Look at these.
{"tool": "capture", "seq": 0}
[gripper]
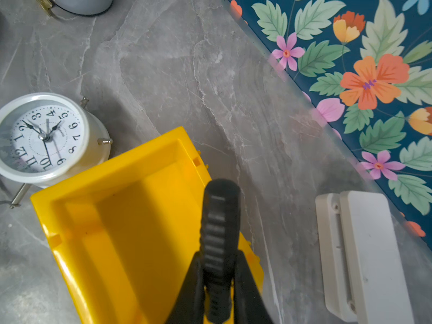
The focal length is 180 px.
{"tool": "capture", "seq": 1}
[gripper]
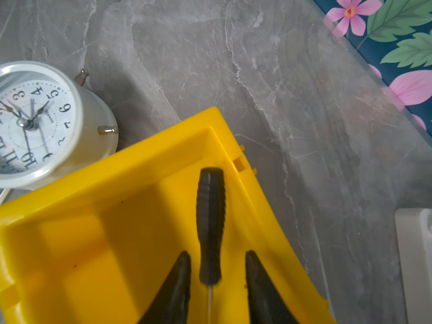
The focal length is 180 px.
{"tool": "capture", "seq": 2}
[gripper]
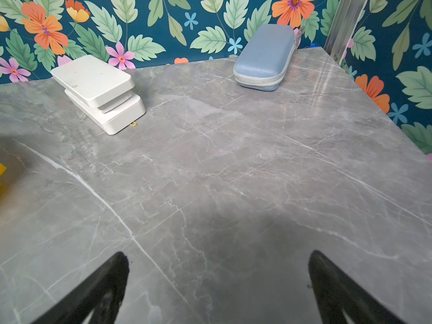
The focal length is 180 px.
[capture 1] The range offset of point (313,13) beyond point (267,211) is 5 inches.
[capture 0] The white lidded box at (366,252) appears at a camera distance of 8 inches.
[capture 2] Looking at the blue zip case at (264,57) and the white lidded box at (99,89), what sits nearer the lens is the white lidded box.
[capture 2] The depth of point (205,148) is 9 inches.
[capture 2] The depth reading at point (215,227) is 7 inches.
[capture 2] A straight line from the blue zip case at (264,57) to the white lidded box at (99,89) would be 9 inches long.
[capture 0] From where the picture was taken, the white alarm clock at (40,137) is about 7 inches away.
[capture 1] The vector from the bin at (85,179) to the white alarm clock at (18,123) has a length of 3 inches.
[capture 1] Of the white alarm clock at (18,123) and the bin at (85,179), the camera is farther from the white alarm clock.
